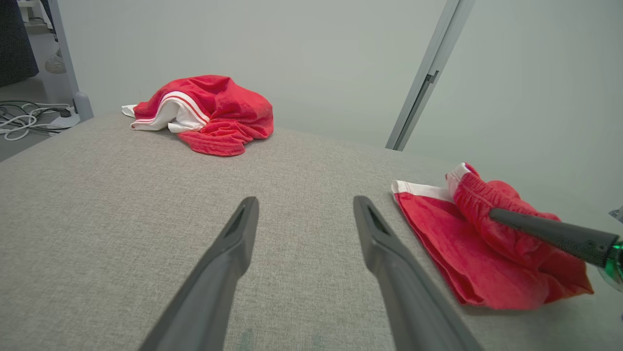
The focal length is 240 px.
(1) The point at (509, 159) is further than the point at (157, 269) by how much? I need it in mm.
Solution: 626 millimetres
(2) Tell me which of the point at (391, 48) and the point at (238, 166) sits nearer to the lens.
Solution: The point at (238, 166)
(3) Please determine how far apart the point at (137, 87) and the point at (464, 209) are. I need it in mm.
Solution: 864 millimetres
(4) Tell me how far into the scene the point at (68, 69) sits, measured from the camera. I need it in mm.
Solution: 655 millimetres
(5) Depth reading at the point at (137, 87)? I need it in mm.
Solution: 687 millimetres
